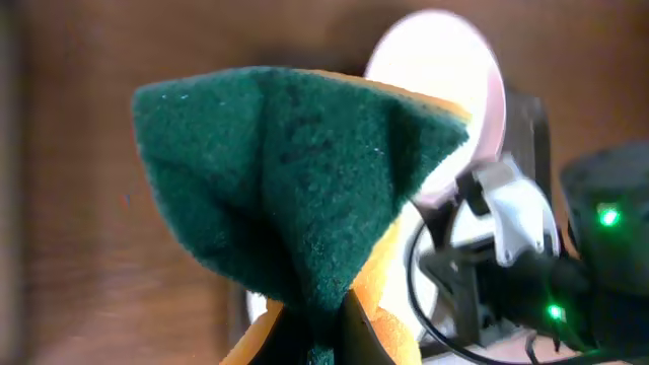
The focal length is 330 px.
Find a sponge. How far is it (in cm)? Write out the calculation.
Pixel: (295, 193)
Opposite edges: (203, 265), (329, 74)
Size in the image = √((329 − 203)² + (265 − 74)²) = 229 px
Physical size ≈ 5.4 cm
Depth = focal length × physical size ÷ size in the image = 330 × 5.4 ÷ 229 = 7.8 cm
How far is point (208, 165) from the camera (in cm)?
7.6
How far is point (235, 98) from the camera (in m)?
0.077
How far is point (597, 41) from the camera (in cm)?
53.3
